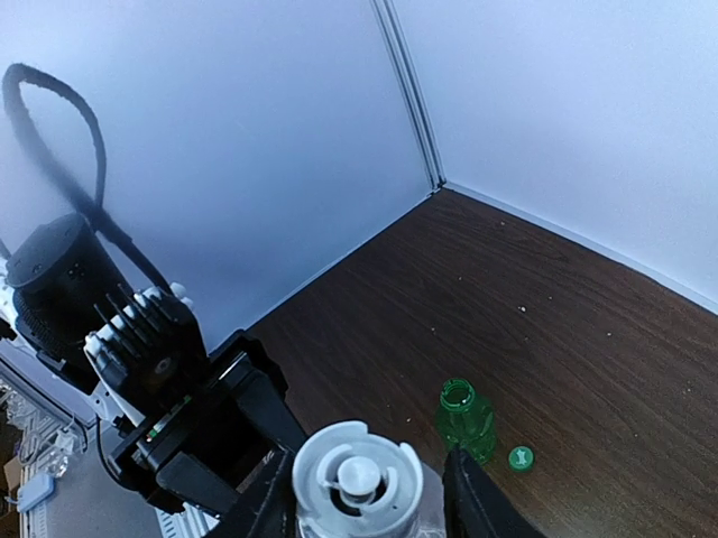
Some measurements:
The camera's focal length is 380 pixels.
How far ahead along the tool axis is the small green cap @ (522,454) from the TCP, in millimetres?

around 197mm

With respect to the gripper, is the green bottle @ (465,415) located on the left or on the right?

right

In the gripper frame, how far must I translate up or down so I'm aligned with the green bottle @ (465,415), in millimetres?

down by 167mm

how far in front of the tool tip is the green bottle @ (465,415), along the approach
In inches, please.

around 7.1in

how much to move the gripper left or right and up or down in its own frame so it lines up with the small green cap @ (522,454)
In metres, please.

right by 0.180m, then down by 0.263m

